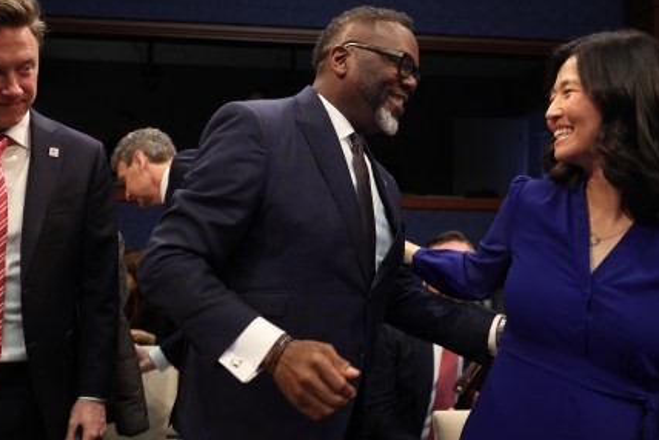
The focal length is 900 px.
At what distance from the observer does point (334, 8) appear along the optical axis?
5.67 m

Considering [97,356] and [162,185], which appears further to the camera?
[162,185]

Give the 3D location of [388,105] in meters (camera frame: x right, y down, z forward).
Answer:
(0.11, -0.22, 1.75)

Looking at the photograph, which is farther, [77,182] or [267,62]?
[267,62]

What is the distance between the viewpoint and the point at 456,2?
5.78m

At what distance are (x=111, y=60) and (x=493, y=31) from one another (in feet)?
19.2

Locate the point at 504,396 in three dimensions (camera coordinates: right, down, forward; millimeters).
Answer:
(276, 279, 1428)

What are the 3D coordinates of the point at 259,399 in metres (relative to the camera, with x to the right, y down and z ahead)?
(-0.12, 0.30, 1.52)

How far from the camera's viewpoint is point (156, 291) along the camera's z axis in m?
1.40

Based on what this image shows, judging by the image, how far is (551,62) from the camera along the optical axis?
163cm

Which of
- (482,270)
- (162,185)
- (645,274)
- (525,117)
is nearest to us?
(645,274)

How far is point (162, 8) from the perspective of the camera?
18.2ft

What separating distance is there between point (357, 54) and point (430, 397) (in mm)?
2012

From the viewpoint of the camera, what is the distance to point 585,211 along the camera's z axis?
4.80 feet

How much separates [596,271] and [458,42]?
459 cm

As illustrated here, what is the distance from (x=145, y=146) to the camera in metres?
3.80

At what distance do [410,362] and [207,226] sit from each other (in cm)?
213

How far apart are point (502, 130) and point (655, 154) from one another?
8575 millimetres

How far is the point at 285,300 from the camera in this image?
58.9 inches

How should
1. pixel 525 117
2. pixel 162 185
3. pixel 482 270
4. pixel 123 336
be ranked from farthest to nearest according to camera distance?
pixel 525 117 → pixel 162 185 → pixel 123 336 → pixel 482 270

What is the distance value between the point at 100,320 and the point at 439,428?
1.14 m

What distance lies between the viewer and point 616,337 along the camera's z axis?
4.36 ft

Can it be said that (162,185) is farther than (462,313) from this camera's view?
Yes
